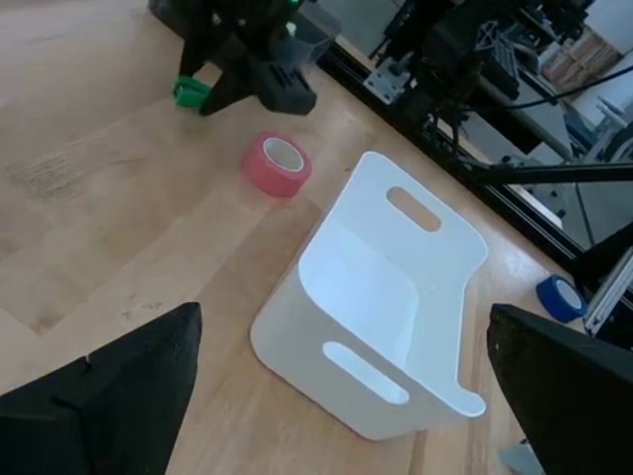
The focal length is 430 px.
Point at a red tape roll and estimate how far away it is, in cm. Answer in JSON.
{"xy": [276, 162], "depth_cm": 37.9}
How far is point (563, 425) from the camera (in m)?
0.079
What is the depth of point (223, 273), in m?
0.308
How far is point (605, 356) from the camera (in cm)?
7.4
